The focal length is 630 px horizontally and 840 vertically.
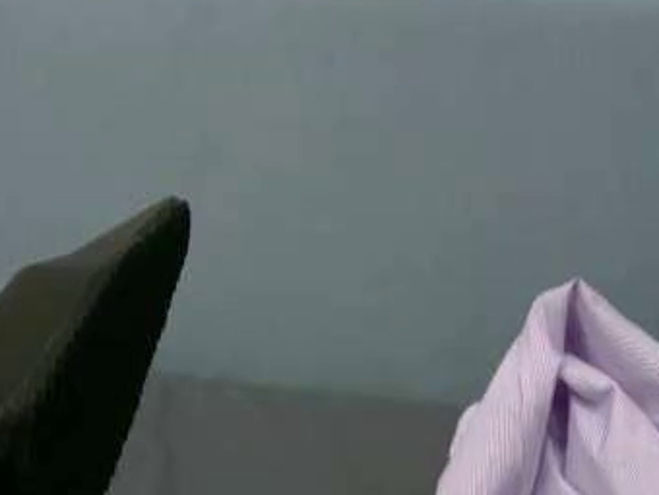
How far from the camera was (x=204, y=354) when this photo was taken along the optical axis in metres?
0.751

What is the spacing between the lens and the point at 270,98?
0.661 m

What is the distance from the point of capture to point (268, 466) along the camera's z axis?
59.1 cm

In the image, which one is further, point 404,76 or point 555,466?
point 404,76

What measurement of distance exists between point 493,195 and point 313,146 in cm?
19.5

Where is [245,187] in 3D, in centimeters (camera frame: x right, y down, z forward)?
(-8.9, -4.9, 69.1)

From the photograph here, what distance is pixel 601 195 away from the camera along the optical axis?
2.079ft

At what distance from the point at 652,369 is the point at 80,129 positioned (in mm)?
591

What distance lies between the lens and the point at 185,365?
75.8 centimetres

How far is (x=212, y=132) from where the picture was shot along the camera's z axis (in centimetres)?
68.0

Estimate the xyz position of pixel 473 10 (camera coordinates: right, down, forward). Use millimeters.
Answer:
(145, -177, 608)

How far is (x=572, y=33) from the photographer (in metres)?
0.599

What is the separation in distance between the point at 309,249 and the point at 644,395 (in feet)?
1.229

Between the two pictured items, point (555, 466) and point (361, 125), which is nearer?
point (555, 466)

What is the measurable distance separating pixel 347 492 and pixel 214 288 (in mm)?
255

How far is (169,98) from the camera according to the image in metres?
0.678

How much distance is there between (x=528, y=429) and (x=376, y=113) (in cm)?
31.1

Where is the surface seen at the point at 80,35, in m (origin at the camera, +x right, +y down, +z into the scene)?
(-0.257, -0.166, 0.675)

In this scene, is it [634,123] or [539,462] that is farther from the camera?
[634,123]

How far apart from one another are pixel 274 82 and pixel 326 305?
0.635 ft

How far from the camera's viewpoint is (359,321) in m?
0.711
